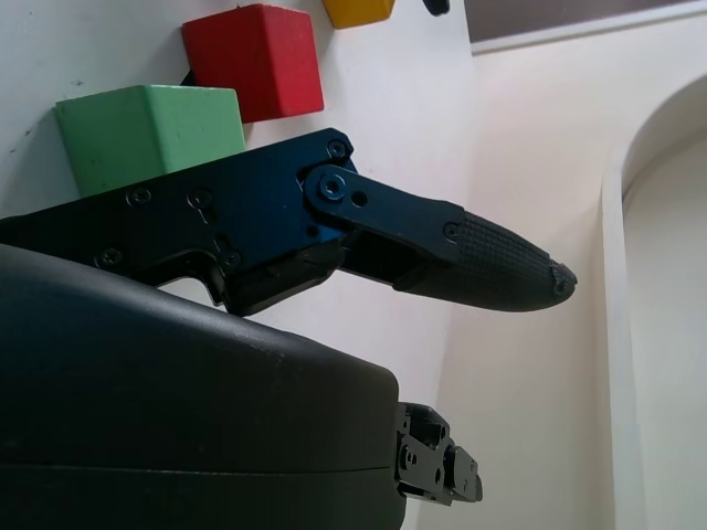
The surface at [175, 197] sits 8.1 cm from the camera.
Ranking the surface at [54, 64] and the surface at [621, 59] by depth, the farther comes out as the surface at [621, 59].
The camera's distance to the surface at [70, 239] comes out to 7.3 cm.
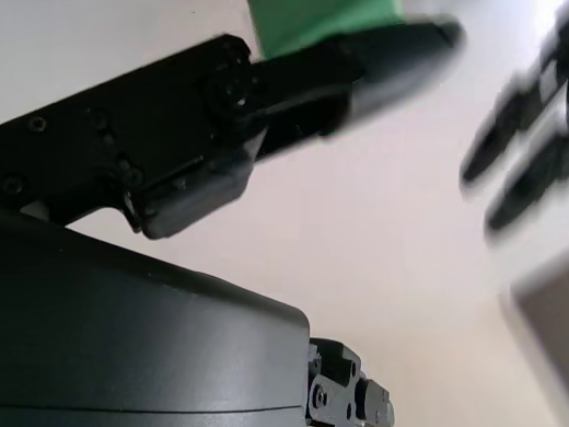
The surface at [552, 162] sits 28.6 cm from the camera.
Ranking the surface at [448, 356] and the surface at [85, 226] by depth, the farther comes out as the surface at [448, 356].
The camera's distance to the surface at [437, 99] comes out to 37.8 cm.
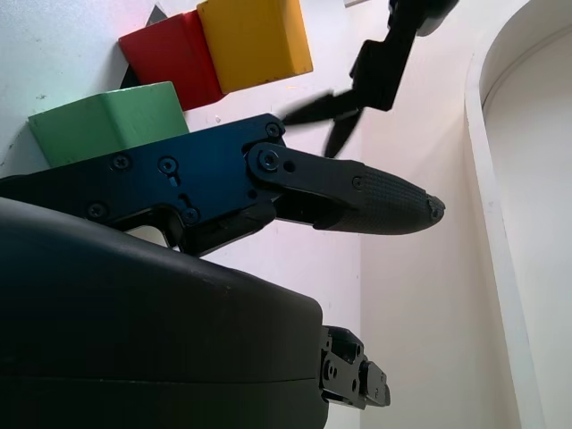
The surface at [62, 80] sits 17.4 cm from the camera.
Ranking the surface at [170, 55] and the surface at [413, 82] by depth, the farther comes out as the surface at [413, 82].
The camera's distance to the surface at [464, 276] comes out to 69.3 cm.
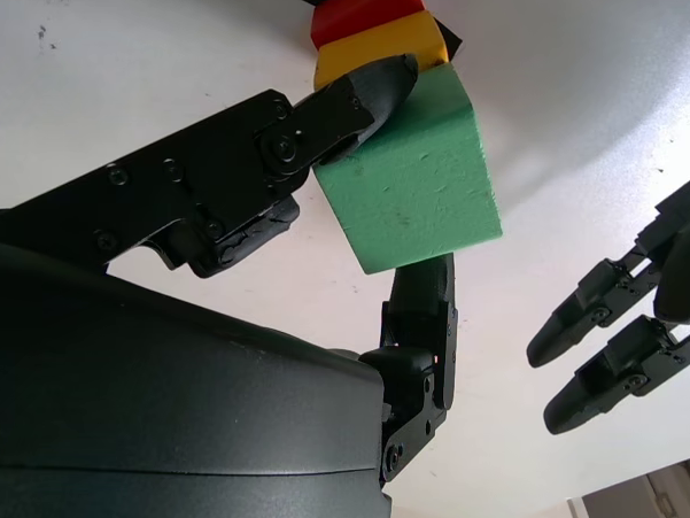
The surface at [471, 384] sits 46.9 cm from the camera.
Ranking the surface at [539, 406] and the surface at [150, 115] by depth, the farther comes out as the surface at [539, 406].
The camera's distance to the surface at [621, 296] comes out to 27.9 cm.
